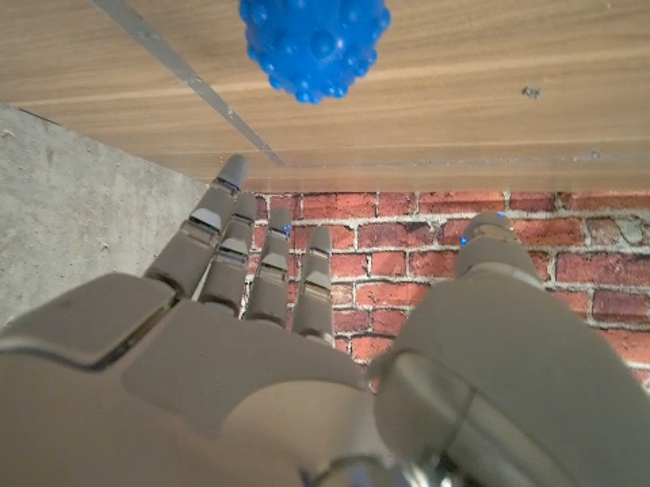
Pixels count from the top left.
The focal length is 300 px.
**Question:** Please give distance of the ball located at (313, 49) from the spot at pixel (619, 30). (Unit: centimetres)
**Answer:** 20.1 cm

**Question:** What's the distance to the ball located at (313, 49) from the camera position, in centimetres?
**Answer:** 10.2 cm

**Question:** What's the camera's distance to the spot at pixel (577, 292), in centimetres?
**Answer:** 66.6 cm

